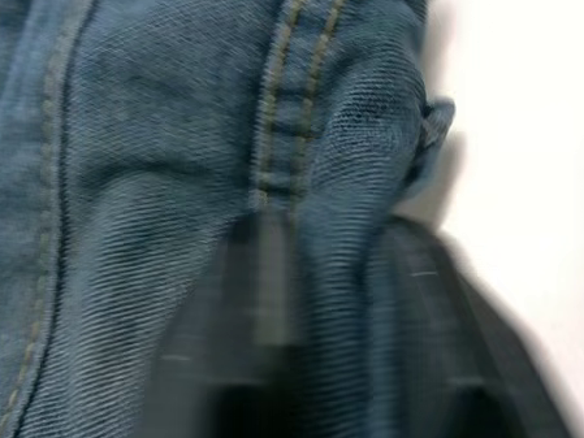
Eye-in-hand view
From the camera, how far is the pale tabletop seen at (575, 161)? 0.099 m.
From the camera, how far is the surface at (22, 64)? 0.111 m.
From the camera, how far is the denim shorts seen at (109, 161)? 0.100 m.
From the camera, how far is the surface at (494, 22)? 0.117 m.
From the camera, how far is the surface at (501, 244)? 0.096 m.
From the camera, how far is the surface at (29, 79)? 0.108 m.
